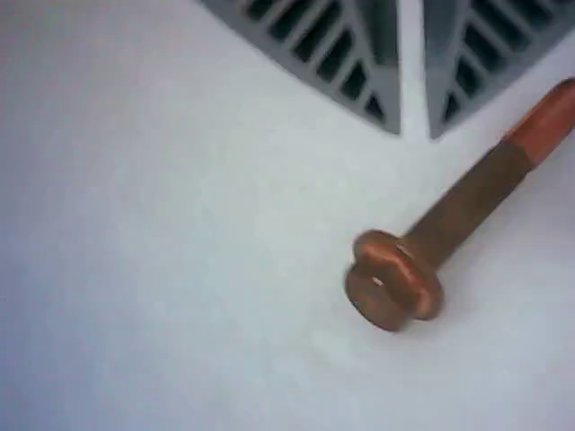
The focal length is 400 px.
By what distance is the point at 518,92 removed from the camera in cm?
17.7

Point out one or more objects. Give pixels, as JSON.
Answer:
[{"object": "bolt", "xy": [449, 225]}]
